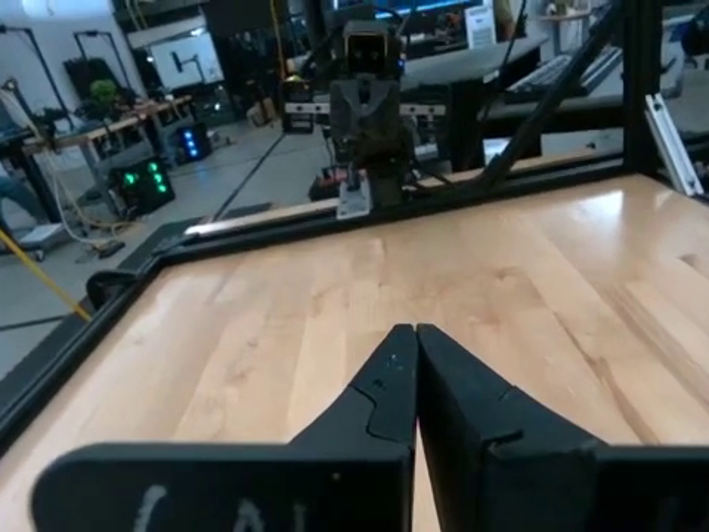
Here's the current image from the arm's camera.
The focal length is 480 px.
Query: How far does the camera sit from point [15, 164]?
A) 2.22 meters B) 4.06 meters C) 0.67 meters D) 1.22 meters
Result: B
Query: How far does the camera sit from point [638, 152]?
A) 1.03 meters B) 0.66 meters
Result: B
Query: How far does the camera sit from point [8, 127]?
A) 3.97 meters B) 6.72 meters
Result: A
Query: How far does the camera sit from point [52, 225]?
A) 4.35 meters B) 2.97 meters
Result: A
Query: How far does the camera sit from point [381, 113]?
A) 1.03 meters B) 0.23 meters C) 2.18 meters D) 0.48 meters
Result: D
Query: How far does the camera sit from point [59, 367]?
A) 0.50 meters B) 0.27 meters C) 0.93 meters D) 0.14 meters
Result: A
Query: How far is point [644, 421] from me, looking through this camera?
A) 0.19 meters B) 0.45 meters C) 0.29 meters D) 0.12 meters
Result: C
